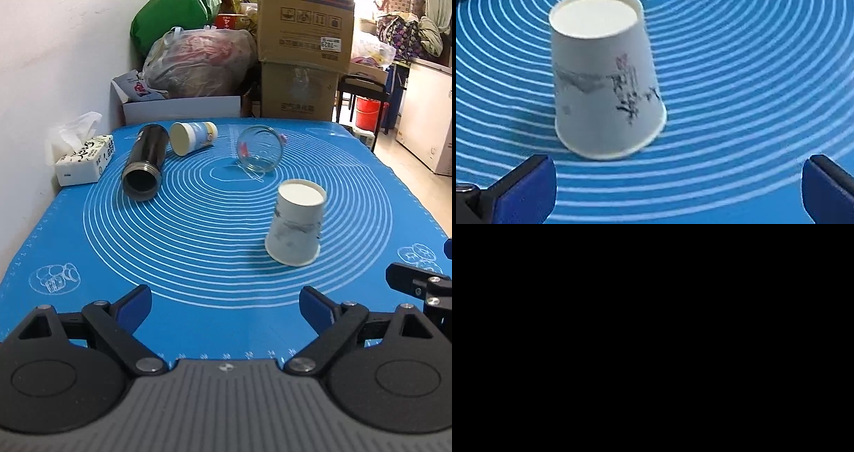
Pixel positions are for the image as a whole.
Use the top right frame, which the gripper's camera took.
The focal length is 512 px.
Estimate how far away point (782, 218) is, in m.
0.255
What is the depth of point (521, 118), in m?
0.319
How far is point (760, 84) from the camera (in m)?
0.350
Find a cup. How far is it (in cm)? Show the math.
Location: (604, 76)
Edges: (553, 77), (655, 71)
Size in the image = √((655 - 553)² + (77 - 71)²) = 102 px
True size ≈ 5.7 cm
Distance = focal length × true size / size in the image = 512 × 5.7 / 102 = 28.6 cm
